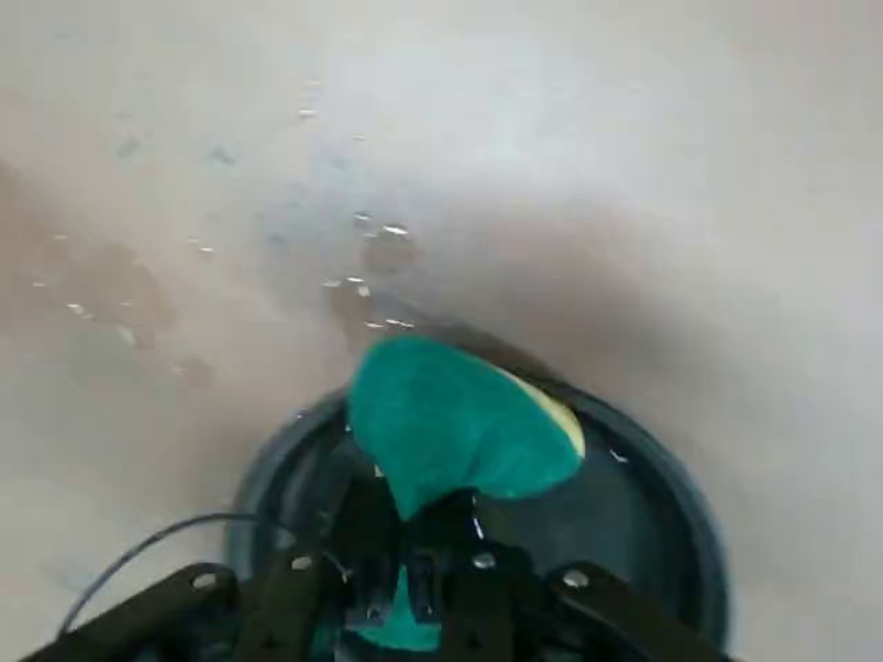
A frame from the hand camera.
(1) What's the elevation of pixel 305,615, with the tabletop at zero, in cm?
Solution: 10.3 centimetres
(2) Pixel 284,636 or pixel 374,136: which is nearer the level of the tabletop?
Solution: Pixel 374,136
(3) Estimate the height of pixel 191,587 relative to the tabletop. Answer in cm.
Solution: 9.7 centimetres
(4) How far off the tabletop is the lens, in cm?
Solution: 17.1 centimetres
